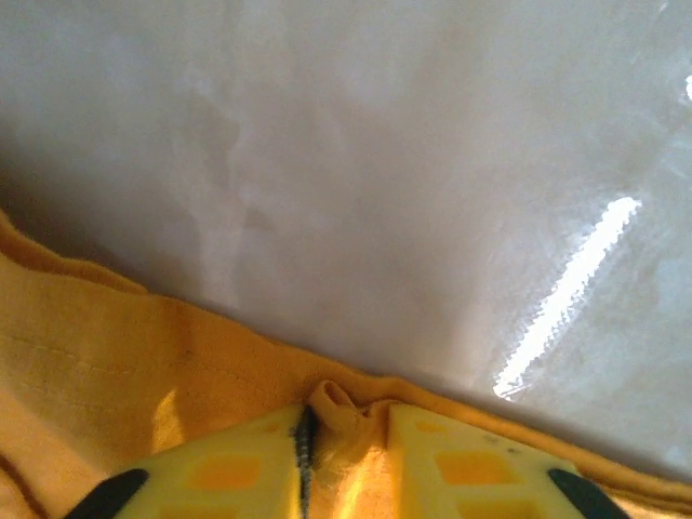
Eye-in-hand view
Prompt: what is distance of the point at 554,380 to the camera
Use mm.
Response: 88 millimeters

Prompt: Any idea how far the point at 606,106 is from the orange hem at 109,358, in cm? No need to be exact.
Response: 9 centimeters

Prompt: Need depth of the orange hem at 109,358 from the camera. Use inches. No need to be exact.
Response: 3 inches

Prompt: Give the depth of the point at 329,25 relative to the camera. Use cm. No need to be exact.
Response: 6 centimeters

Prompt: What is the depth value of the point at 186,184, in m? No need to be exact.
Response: 0.07 meters

